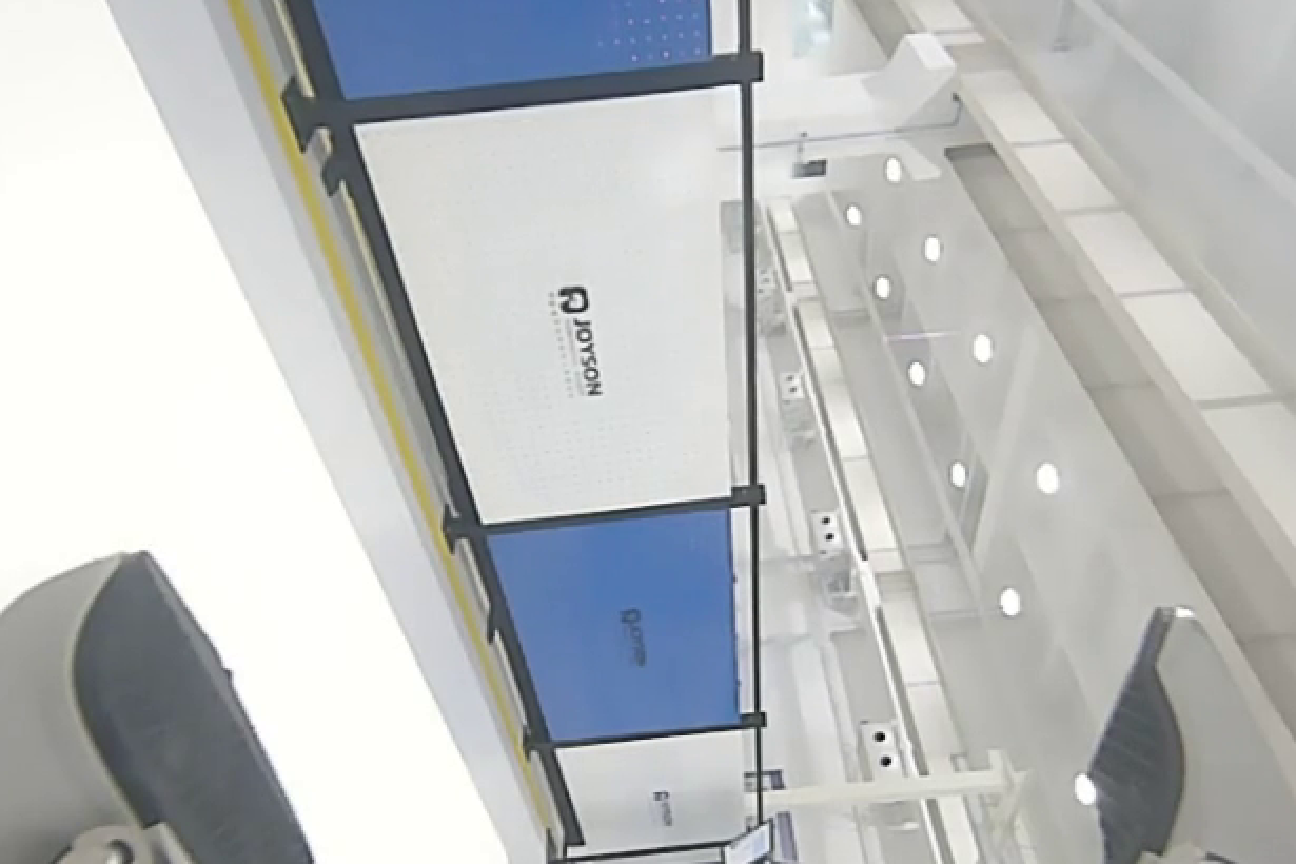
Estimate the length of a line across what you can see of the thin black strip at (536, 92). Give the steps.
Physical span ≈ 105.0 cm
Opposite edges: (316, 118), (762, 66)
Apparent span = √((762 − 316)² + (118 − 66)²) = 449 px
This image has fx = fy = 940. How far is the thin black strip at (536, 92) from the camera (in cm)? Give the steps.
Depth = focal length × physical span ÷ apparent span = 940 × 105.0 ÷ 449 = 219.8 cm
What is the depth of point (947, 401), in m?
7.32
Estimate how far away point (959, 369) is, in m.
7.06
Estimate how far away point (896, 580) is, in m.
7.02
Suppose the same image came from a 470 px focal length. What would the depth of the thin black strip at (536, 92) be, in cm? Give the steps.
Depth = focal length × physical span ÷ apparent span = 470 × 105.0 ÷ 449 = 109.9 cm
